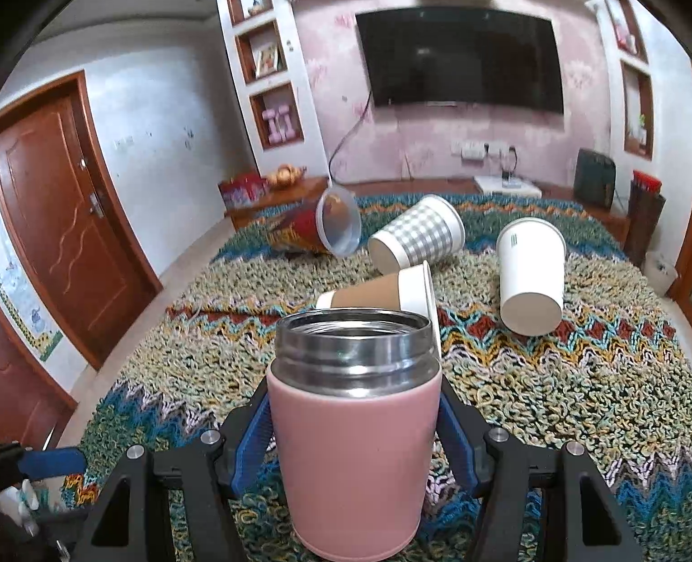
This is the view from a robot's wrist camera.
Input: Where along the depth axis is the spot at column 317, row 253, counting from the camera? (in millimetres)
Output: 368 mm
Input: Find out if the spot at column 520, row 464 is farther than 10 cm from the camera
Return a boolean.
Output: false
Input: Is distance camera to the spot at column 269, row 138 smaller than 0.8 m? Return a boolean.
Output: false
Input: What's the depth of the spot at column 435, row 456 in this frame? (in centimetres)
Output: 13.9 cm
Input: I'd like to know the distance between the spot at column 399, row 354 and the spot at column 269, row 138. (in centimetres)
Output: 178.2 cm
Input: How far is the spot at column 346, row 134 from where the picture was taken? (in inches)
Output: 58.5 in
